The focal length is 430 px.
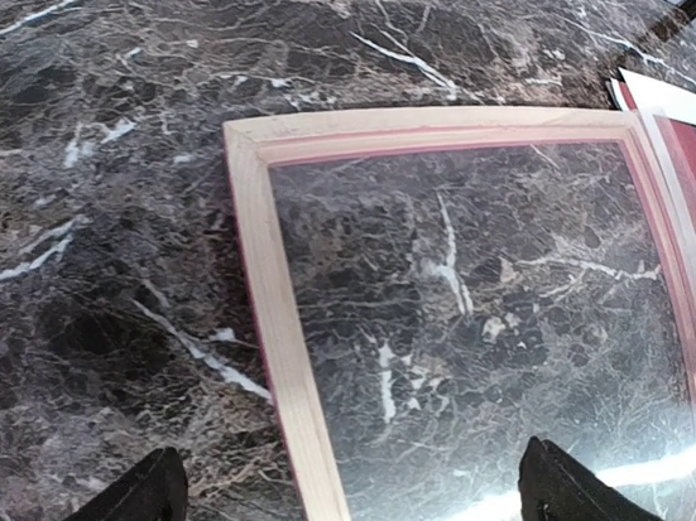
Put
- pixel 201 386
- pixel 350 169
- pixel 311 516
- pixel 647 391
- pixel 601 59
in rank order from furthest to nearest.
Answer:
pixel 601 59 → pixel 647 391 → pixel 350 169 → pixel 201 386 → pixel 311 516

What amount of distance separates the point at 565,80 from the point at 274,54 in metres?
0.239

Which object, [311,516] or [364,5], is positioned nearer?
[311,516]

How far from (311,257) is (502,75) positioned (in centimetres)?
20.4

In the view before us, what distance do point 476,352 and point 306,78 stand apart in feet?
0.608

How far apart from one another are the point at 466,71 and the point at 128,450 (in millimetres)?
309

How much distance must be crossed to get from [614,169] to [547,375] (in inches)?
7.16

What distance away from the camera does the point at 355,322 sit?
0.701 feet

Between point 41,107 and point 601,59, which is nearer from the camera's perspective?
point 41,107

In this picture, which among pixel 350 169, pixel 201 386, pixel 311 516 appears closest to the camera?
pixel 311 516

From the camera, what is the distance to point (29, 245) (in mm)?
178

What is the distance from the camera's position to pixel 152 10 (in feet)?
0.743

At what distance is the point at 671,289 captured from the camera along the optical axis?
0.283 m

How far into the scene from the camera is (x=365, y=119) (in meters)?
0.223

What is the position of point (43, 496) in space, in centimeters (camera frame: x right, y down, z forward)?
(-14.5, 11.5, 15.1)

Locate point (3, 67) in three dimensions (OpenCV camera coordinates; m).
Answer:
(-0.215, -0.118, 0.191)

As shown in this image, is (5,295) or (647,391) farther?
(647,391)

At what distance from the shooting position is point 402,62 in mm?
264

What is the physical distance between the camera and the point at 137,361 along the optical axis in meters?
0.181

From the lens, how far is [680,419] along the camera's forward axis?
0.858ft

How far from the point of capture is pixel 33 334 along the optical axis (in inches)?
6.64

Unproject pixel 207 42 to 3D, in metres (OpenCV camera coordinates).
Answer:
(-0.085, -0.132, 0.231)

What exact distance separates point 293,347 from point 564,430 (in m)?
0.176
